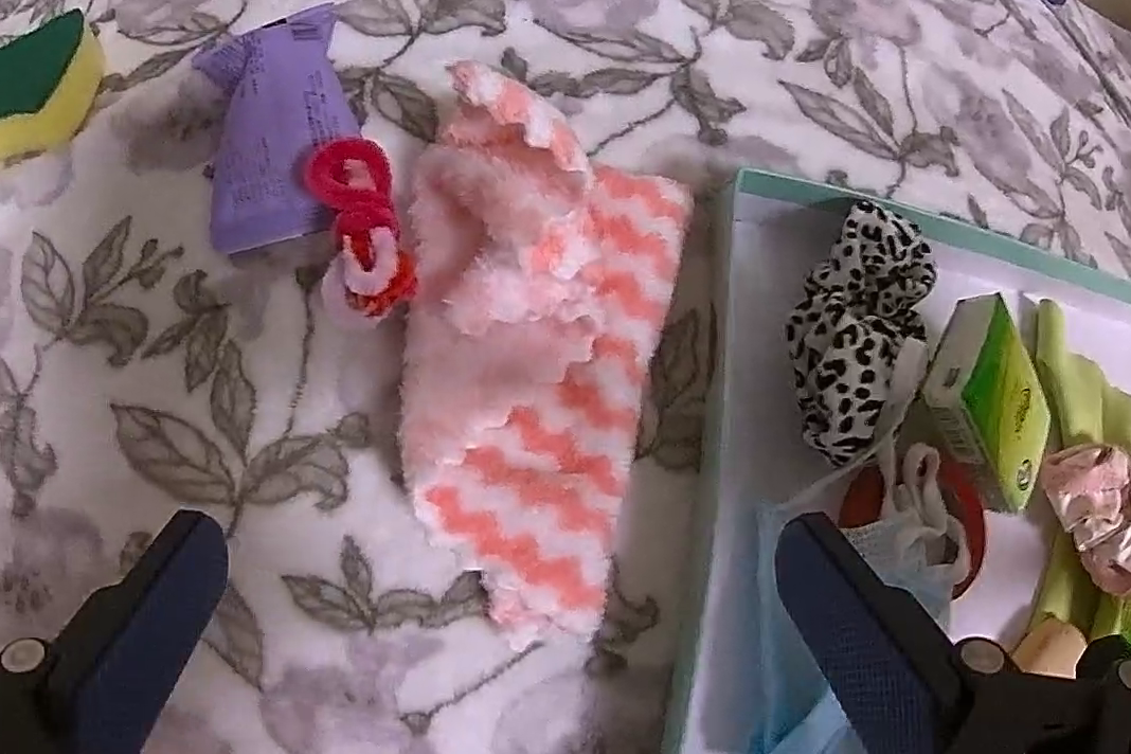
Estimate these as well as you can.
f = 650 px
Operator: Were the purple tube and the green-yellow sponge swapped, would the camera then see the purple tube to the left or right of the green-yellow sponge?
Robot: left
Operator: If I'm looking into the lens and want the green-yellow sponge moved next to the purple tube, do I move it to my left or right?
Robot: left
